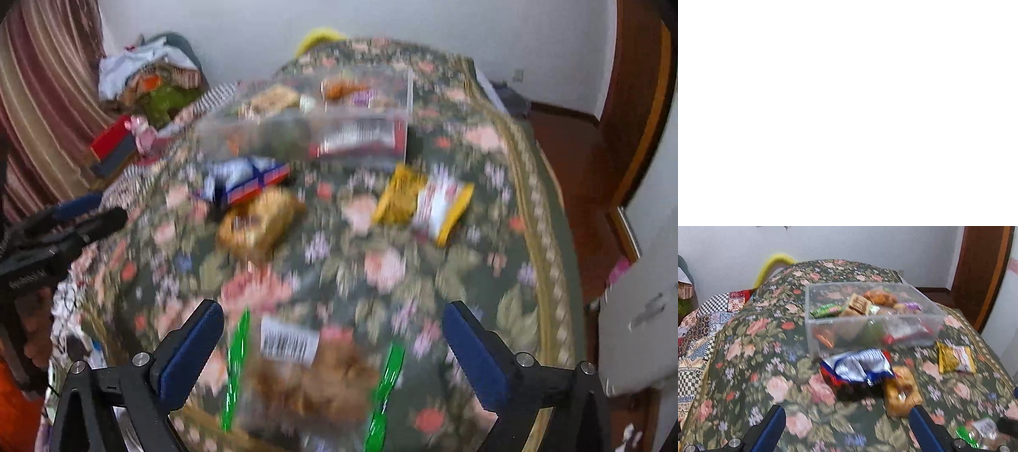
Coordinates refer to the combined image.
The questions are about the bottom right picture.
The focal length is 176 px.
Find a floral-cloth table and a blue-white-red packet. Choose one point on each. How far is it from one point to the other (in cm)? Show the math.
Floral-cloth table: pixel (802, 392), depth ≈ 24.2 cm
Blue-white-red packet: pixel (858, 366), depth ≈ 22.3 cm
Offset across the image ≈ 8.7 cm
Depth offset = 24.2 - 22.3 = 1.9 cm
Total distance = √(offset across the image² + depth offset²) = √(8.7² + 1.9²) = 8.9 cm
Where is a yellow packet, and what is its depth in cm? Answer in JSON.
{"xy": [956, 358], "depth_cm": 28.2}
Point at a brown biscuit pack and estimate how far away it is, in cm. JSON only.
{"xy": [900, 393], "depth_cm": 21.0}
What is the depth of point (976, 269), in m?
1.415
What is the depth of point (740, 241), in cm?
100.7
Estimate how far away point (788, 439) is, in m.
0.185
